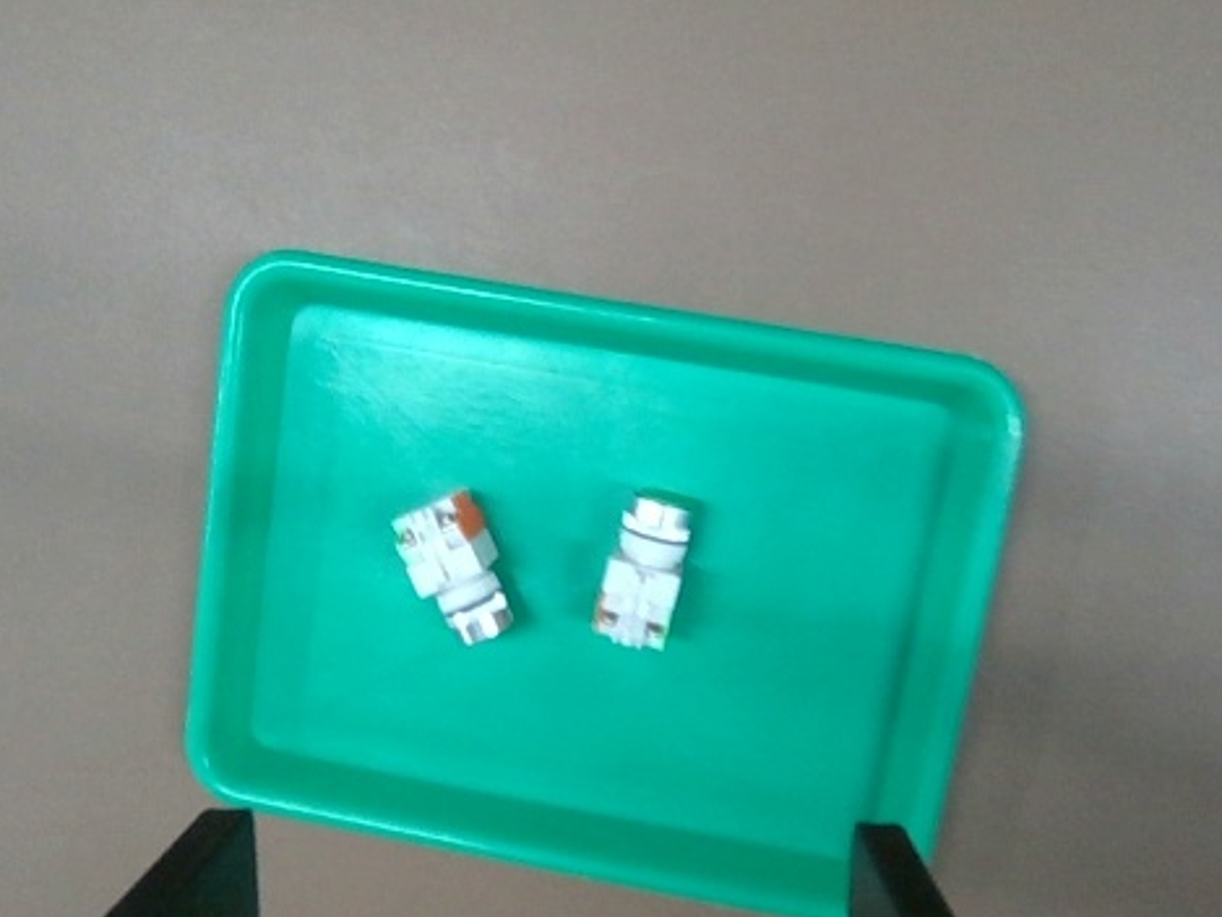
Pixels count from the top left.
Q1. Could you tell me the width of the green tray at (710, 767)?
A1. 33.9 cm

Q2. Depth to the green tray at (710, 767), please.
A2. 46.6 cm

